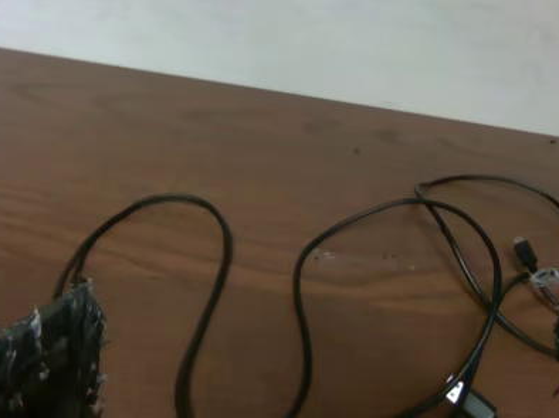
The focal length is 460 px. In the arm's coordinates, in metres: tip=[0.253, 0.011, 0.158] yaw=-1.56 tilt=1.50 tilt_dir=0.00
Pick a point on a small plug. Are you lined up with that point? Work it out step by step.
Small plug: at (527, 257)
Where the gripper would land if lowered straight down: below the picture
Offset right in the picture ≈ 0.184 m
Offset up in the picture ≈ 0.216 m
Picture right, in the arm's axes = (cos(yaw), sin(yaw)) = (cos(-1.56), sin(-1.56)) = (0.011, -1.000)
Picture up, in the arm's axes = (-sin(yaw), cos(yaw)) = (1.000, 0.011)
Move = offset right × picture right + offset up × picture up = 0.184 × (0.011, -1.000) + 0.216 × (1.000, 0.011) = (0.218, -0.182) m
Goal = tip + move = (0.253, 0.011) + (0.218, -0.182) = (0.471, -0.171) m
Distance to move = √(0.218² + (-0.182)²) = 0.284 m
Lined up (within 0.02 m)? 0.284 ≥ 0.02, so no
